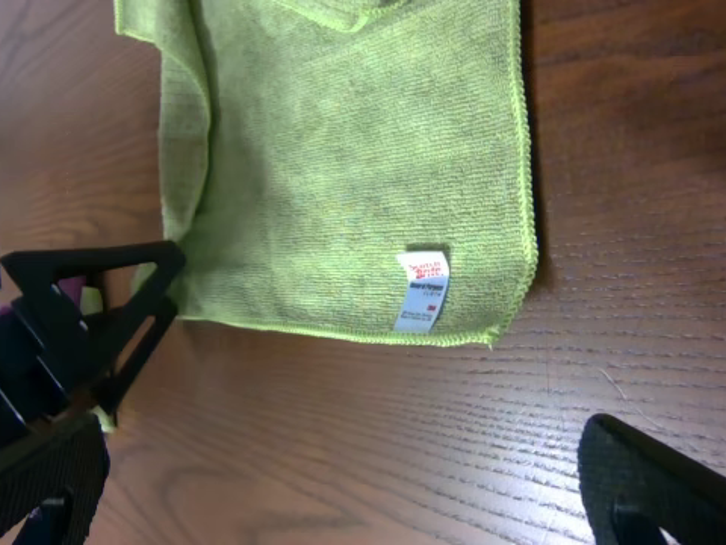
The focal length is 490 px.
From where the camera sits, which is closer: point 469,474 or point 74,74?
point 469,474

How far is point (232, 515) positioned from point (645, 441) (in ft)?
0.993

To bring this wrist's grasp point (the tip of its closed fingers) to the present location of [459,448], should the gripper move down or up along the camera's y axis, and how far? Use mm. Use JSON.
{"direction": "down", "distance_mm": 40}

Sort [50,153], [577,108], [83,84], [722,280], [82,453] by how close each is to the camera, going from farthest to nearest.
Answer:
1. [50,153]
2. [83,84]
3. [577,108]
4. [722,280]
5. [82,453]

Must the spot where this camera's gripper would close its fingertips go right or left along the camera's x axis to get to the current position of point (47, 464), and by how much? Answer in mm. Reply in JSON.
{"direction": "left", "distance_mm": 45}

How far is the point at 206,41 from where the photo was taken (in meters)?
0.309

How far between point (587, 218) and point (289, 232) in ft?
0.491

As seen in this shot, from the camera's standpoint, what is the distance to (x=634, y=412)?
6.63 inches

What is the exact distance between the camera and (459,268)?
0.201m

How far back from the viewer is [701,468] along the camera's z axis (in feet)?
0.242

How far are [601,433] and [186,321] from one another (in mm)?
302

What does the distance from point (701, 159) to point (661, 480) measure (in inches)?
4.65

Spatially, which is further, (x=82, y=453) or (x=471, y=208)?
(x=471, y=208)

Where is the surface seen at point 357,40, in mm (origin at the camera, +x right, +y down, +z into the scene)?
(-3, -110, 232)

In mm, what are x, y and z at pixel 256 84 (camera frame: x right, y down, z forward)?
(-62, -109, 280)

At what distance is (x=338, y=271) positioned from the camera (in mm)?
243

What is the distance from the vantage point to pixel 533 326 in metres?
0.188

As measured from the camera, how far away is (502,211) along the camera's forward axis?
0.189m

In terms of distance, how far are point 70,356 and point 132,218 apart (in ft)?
0.664

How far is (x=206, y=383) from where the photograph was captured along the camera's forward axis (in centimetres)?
32.9

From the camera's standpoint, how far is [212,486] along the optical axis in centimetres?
33.2

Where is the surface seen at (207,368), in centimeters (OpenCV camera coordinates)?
(-10.5, 6.5, 32.7)

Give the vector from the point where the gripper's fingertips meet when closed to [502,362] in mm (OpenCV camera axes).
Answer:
(60, 1, 102)

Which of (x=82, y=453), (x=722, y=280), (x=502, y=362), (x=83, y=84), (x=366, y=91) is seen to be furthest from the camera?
(x=83, y=84)

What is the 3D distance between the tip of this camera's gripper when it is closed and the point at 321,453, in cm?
18.1

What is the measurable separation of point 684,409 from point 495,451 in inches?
2.74

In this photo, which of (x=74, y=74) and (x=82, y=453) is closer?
(x=82, y=453)
